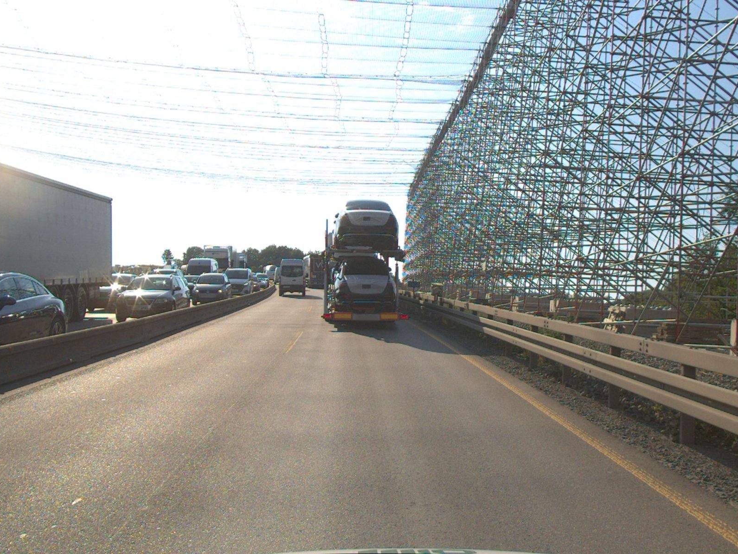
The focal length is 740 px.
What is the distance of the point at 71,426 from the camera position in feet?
24.6

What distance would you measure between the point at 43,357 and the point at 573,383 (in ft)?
26.5

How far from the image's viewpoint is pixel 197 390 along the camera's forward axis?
1003cm

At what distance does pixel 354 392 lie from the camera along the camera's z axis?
32.7 ft

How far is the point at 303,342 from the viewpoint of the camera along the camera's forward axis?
17448mm

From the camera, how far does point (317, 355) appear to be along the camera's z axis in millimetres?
14697

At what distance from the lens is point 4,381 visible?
10126mm

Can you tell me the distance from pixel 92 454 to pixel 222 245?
63651 millimetres

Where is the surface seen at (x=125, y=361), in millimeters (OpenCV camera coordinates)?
(-4341, 1434, 13327)

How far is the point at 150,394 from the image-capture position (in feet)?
31.2

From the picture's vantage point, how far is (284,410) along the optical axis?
334 inches

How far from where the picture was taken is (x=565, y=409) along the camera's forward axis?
346 inches

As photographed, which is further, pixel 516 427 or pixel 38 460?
pixel 516 427

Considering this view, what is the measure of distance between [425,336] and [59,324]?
29.8ft

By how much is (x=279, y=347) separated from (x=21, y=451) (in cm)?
969

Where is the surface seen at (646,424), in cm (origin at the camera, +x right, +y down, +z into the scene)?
(298, 151, 798)

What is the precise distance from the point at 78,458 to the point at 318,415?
280 cm

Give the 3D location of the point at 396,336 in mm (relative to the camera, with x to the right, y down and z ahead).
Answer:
(709, 1480, 19392)

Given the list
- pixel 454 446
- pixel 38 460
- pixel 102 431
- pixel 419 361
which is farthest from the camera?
pixel 419 361

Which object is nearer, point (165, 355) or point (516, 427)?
point (516, 427)

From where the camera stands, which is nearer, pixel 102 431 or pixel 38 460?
pixel 38 460

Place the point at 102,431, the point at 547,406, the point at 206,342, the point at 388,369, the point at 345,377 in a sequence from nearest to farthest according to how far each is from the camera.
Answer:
the point at 102,431 < the point at 547,406 < the point at 345,377 < the point at 388,369 < the point at 206,342

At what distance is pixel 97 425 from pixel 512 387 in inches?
224
